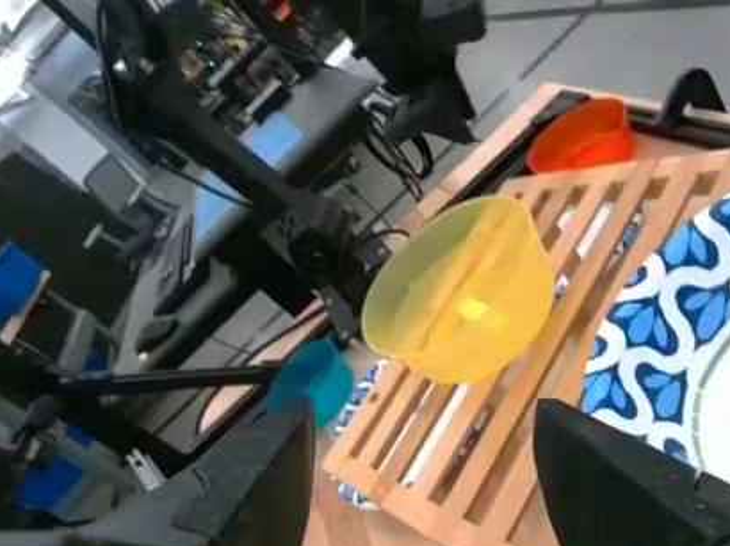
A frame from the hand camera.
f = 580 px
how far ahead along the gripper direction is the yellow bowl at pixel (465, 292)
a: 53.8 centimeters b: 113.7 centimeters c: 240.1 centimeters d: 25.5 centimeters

d

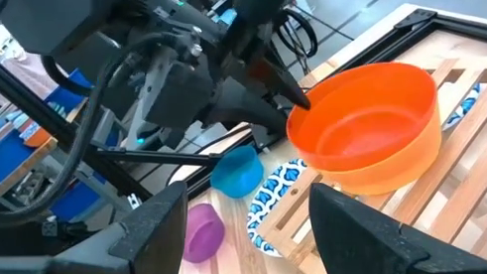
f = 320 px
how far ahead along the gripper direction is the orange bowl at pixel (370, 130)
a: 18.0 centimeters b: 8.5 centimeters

a

